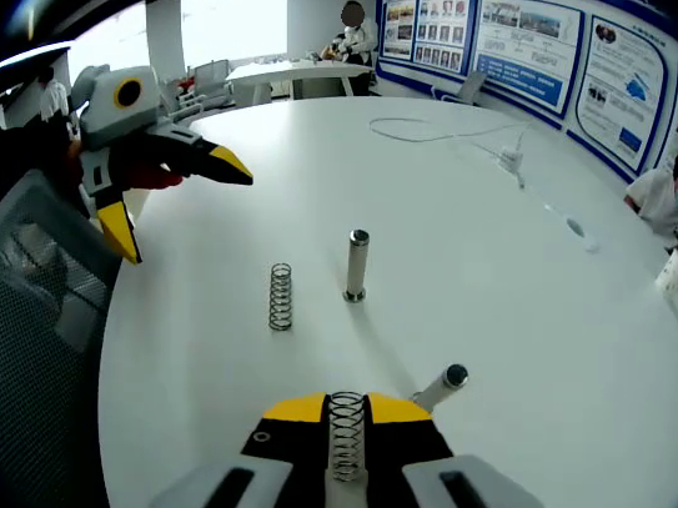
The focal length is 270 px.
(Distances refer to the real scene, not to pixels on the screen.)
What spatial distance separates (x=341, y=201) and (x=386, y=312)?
0.144 m

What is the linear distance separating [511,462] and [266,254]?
0.251 m

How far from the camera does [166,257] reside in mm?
222

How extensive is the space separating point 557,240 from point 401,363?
0.281 m

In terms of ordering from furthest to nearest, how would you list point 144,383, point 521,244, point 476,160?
point 476,160 → point 521,244 → point 144,383

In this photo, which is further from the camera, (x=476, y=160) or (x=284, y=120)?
(x=284, y=120)

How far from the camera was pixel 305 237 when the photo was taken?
0.788ft

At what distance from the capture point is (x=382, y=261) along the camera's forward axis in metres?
0.221

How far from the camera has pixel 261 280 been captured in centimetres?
20.5

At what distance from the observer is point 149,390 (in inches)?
5.15

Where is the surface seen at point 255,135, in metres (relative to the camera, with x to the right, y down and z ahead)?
(-0.160, -0.228, 0.448)

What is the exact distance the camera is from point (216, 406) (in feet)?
0.431

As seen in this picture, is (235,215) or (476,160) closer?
(235,215)

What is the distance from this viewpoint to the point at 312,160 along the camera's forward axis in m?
0.360

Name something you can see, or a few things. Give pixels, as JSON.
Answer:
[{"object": "mesh chair", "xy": [31, 337]}]

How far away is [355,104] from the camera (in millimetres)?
634

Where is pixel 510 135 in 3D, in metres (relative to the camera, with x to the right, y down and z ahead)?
(0.489, -0.355, 0.587)

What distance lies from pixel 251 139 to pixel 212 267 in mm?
319
